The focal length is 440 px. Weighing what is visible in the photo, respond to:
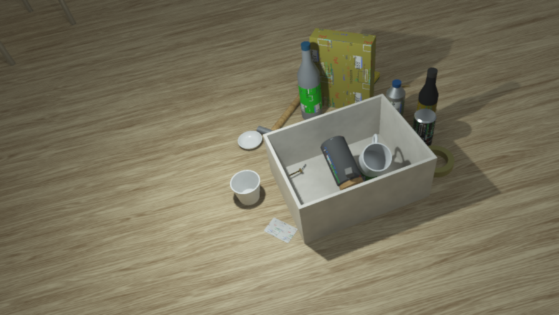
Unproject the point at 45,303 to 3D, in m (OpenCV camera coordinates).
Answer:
(-0.654, 0.407, 1.219)

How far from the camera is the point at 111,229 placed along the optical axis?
4.473ft

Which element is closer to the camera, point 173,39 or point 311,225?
point 311,225

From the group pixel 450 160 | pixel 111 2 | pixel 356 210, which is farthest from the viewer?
pixel 111 2

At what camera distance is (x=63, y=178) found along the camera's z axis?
154.0 centimetres

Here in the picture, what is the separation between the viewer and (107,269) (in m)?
1.267

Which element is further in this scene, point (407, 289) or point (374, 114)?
point (374, 114)

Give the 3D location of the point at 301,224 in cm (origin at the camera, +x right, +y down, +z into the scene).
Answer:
(5.8, 18.1, 117.8)

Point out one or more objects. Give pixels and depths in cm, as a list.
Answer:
- bottle [309, 84]: 145.0 cm
- jar [340, 162]: 126.3 cm
- card [281, 230]: 128.1 cm
- box [344, 65]: 145.0 cm

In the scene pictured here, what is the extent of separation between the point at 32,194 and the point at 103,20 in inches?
45.40

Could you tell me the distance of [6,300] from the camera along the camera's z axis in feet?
4.067

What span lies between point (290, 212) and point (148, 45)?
121.0 centimetres

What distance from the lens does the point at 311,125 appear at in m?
1.349

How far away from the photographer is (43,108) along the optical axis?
6.018ft

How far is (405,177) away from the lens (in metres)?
1.183

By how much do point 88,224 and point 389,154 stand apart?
3.145 ft

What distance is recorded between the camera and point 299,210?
3.679 feet

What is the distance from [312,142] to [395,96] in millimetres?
321
